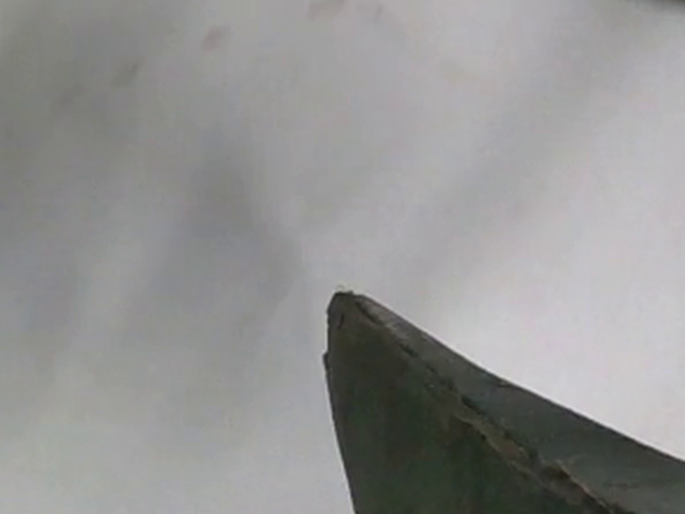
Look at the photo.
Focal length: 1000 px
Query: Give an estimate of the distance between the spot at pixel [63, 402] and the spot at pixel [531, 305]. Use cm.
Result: approx. 8.0 cm
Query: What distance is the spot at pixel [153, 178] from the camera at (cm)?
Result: approx. 16.0 cm
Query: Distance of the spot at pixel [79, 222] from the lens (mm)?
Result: approx. 157 mm
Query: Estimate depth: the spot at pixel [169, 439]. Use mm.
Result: approx. 162 mm
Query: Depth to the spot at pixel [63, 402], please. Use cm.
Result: approx. 15.7 cm
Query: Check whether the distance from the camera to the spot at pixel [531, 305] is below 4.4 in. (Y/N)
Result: N
